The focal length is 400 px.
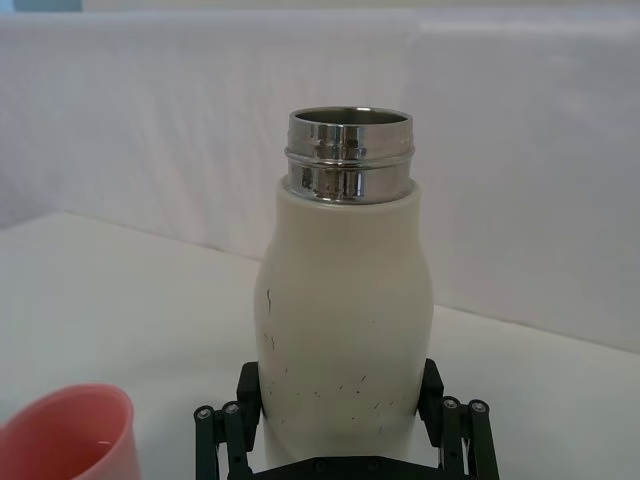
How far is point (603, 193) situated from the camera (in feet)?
1.113

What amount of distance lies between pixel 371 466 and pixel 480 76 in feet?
1.082

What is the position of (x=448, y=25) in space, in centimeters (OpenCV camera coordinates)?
(10.8, -19.0, 33.6)

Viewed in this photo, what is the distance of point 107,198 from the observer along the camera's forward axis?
2.000ft

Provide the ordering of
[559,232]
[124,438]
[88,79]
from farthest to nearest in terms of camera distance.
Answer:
[88,79]
[559,232]
[124,438]

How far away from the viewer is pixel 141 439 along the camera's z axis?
296 millimetres

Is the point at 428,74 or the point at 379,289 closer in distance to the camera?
the point at 379,289

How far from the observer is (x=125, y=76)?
19.31 inches

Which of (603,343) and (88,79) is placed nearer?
(603,343)

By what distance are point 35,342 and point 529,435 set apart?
46.1 cm

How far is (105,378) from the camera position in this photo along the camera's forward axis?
0.351m

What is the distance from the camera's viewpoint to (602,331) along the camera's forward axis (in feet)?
1.289

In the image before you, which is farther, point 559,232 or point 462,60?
point 559,232

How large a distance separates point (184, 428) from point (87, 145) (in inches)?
18.19

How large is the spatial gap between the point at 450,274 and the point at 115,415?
33.9cm

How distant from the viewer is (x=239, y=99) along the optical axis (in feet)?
1.450

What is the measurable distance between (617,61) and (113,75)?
536 millimetres

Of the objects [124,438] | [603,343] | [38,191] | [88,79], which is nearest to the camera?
[124,438]

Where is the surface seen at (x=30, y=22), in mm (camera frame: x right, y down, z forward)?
(-384, -294, 514)

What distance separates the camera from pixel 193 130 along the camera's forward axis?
1.594 feet

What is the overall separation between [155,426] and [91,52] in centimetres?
46.0

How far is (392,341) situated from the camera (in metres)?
0.127

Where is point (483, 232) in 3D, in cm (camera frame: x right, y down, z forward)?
(16.2, -1.4, 39.8)
